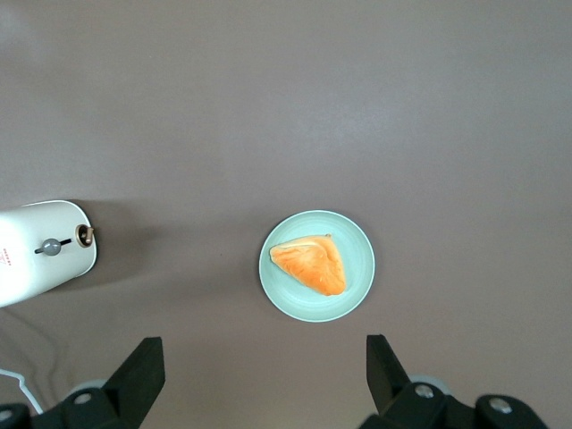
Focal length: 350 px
Looking at this photo, is the grey button at (51, 247) or the small brownish knob at (86, 236) farther from where the picture was taken? -> the small brownish knob
Please tell me the depth of the toaster at (35, 254) as seen from the camera. Give it in cm. -> Maybe 45.9 cm.
Distance from camera to the spot at pixel (417, 240): does it exceed 90 cm? Yes or no? -> no
